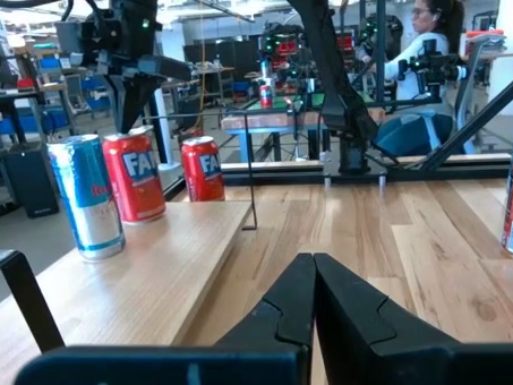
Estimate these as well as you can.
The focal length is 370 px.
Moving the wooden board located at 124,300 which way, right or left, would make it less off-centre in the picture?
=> right
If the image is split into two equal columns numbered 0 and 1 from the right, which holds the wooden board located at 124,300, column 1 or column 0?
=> column 1
